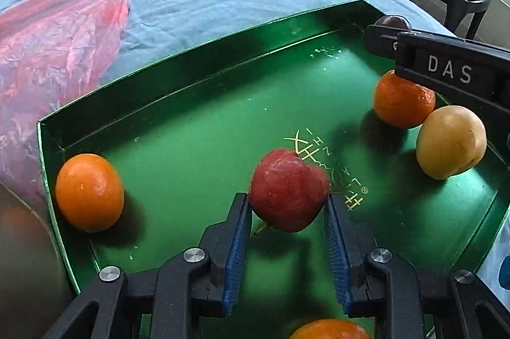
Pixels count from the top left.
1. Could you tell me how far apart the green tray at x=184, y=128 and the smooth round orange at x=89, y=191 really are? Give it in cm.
7.9
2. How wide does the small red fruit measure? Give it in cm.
3.0
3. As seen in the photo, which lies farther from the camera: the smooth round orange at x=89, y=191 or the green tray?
green tray
